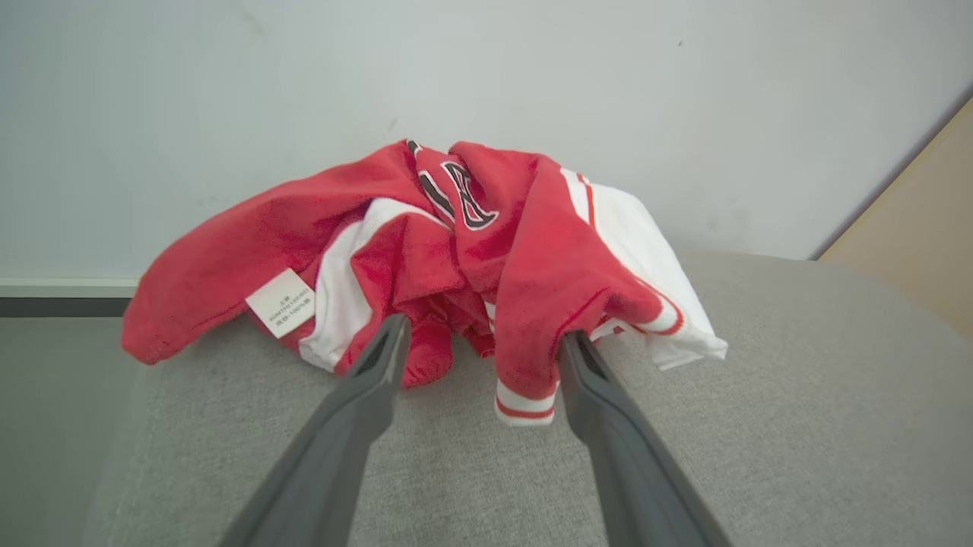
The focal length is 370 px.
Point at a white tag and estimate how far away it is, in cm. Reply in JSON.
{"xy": [281, 302], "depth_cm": 17.4}
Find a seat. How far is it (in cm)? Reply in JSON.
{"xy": [760, 425], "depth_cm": 21.1}
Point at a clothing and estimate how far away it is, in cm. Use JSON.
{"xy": [472, 251], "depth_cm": 15.7}
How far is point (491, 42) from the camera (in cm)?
44.0
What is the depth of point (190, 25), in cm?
35.4
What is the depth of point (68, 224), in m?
0.444
